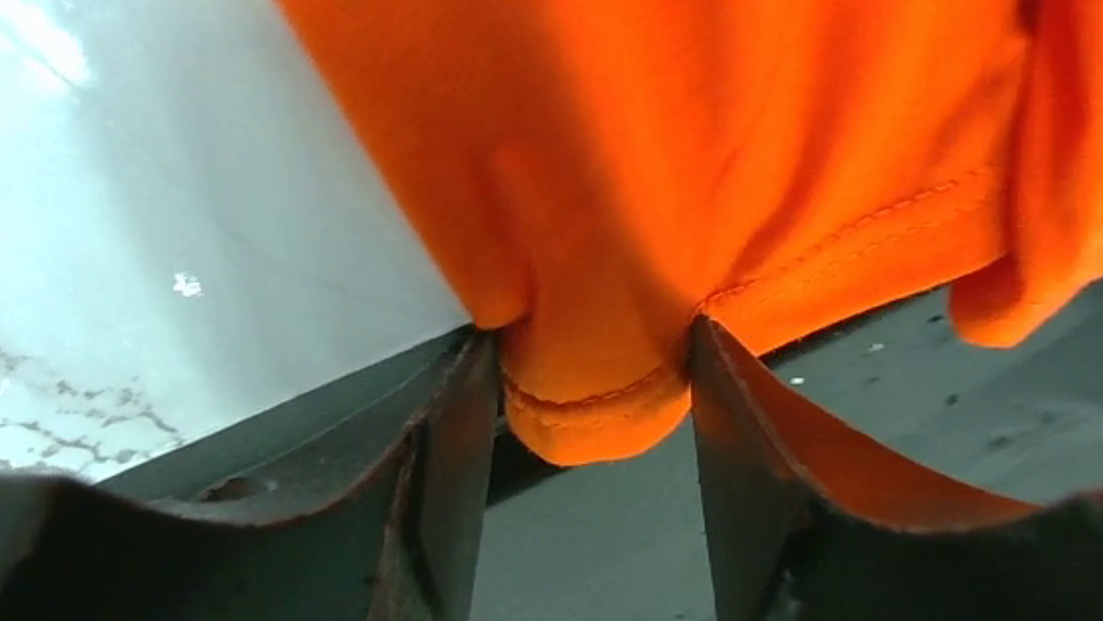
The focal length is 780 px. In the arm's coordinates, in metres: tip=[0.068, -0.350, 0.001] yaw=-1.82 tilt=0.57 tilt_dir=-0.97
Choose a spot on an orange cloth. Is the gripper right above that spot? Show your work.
Orange cloth: pixel (775, 48)
Going straight down, the gripper lands at: (589, 343)
Offset right in the image ≈ 0.025 m
Offset up in the image ≈ 0.057 m
Image right, in the arm's axes = (cos(yaw), sin(yaw)) = (cos(-1.82), sin(-1.82)) = (-0.247, -0.969)
Image up, in the arm's axes = (-sin(yaw), cos(yaw)) = (0.969, -0.247)
Move = offset right × image right + offset up × image up = 0.025 × (-0.247, -0.969) + 0.057 × (0.969, -0.247) = (0.049, -0.038) m
Goal = tip + move = (0.068, -0.350) + (0.049, -0.038) = (0.117, -0.388) m
Distance to move = √(0.049² + (-0.038)²) = 0.062 m
Lined up (within 0.02 m)? 0.062 ≥ 0.02, so no
